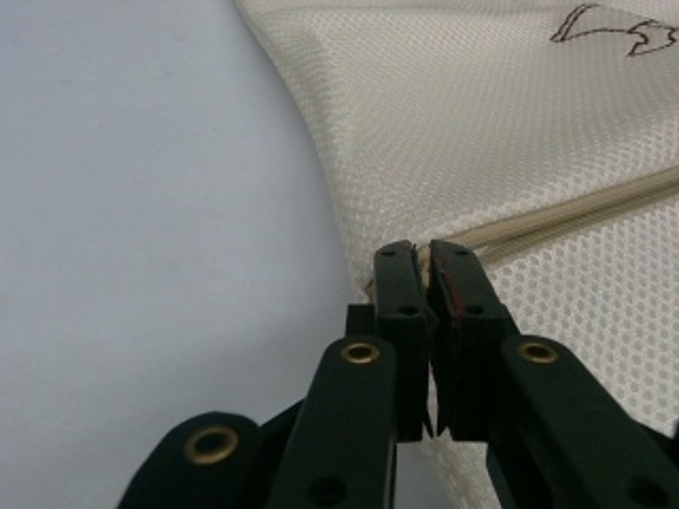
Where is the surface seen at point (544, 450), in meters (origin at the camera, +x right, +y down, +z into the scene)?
(0.026, 0.025, 0.056)

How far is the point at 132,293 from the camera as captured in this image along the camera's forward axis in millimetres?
176

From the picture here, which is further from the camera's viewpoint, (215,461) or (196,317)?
(196,317)

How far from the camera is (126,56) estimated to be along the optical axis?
250 mm

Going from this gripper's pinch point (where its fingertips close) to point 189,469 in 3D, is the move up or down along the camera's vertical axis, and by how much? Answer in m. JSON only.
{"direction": "down", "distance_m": 0.019}

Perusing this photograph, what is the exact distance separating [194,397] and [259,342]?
0.028m

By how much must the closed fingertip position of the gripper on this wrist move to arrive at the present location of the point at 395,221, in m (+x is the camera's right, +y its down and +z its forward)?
(0.001, -0.018, 0.053)

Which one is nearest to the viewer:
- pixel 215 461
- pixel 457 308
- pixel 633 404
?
pixel 215 461

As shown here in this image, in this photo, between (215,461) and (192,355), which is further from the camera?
(192,355)

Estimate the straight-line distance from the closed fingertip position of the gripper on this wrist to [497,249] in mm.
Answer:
65

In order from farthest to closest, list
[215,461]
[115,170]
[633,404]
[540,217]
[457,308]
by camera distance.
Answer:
[115,170] → [540,217] → [633,404] → [457,308] → [215,461]

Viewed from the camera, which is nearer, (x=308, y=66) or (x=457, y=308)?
(x=457, y=308)

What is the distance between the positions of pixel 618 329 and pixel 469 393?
0.352ft

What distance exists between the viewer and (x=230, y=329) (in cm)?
17.0

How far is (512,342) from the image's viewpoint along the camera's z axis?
0.073 meters

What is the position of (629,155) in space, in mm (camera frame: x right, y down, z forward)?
(120, -41, 180)

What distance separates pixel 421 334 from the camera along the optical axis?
0.078m

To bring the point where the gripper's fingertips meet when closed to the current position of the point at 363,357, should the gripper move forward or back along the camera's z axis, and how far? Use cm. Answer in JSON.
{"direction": "back", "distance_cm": 3.7}

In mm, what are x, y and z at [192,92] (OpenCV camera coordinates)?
(-74, -82, 238)

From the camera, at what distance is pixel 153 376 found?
159mm

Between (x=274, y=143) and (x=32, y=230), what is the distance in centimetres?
10.5

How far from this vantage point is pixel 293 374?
0.162 metres

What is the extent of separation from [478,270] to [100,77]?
0.750ft

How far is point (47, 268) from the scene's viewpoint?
0.180m

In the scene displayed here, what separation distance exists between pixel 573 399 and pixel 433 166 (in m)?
0.143

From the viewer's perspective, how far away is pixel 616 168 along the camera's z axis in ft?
0.583

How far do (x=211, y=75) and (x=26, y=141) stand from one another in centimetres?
9.0
